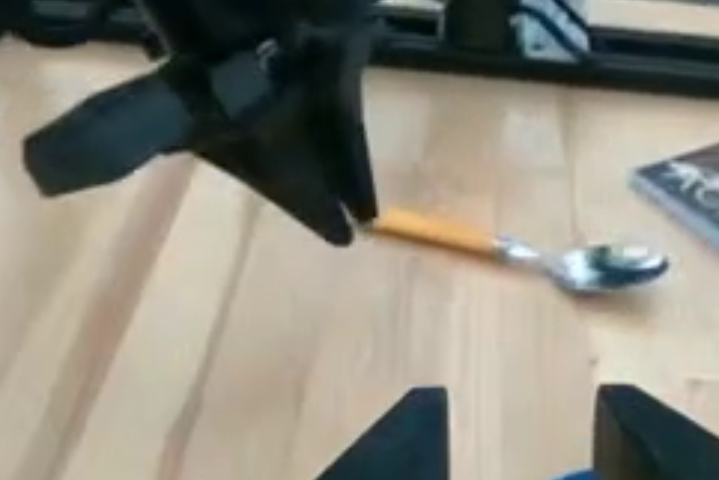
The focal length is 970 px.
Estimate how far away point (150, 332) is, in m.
0.477
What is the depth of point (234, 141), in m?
0.341
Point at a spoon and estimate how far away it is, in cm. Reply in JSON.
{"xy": [595, 269], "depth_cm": 53.1}
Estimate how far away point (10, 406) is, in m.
0.431
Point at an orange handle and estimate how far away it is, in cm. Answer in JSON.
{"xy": [410, 225], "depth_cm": 55.5}
